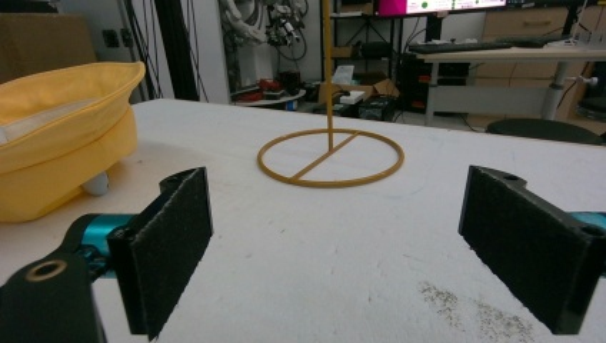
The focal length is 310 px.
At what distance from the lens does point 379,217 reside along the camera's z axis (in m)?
0.230

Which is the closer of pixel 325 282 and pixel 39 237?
pixel 325 282

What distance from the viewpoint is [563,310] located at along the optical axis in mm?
66

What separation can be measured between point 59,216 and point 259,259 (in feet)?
0.602

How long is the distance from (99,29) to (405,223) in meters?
2.253

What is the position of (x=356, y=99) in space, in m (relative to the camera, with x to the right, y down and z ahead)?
(0.297, -0.395, 1.710)

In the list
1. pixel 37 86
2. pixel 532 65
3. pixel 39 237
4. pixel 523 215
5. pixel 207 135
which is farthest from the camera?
pixel 532 65

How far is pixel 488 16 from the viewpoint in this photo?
2005 millimetres

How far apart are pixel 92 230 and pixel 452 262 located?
184mm

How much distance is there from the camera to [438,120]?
8.091ft

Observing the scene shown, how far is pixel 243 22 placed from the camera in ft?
7.725

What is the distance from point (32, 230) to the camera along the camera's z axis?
0.237 metres

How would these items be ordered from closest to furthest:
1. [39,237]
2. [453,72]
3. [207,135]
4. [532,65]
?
[39,237] → [207,135] → [532,65] → [453,72]

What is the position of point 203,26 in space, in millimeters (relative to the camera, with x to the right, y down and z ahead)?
(-637, -933, 1994)

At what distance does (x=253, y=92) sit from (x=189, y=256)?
8.222 feet

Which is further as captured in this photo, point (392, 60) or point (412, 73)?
point (392, 60)

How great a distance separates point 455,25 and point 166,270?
2890 millimetres

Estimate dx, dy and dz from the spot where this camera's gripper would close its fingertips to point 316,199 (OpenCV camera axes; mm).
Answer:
(3, 17, 148)

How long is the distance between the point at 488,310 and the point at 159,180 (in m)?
0.287

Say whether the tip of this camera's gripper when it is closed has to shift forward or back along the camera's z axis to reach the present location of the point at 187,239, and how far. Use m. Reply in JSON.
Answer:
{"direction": "back", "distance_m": 0.030}

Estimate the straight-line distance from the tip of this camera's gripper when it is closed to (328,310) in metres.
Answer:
0.080

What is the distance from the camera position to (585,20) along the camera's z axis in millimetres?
1429

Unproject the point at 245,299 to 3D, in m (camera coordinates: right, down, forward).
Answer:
(-0.031, 0.069, 0.167)

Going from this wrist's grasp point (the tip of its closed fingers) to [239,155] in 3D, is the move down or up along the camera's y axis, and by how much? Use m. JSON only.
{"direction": "up", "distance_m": 0.025}

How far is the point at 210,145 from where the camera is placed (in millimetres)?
392

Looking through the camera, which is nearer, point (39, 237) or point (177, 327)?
point (177, 327)

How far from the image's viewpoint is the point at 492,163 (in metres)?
0.304
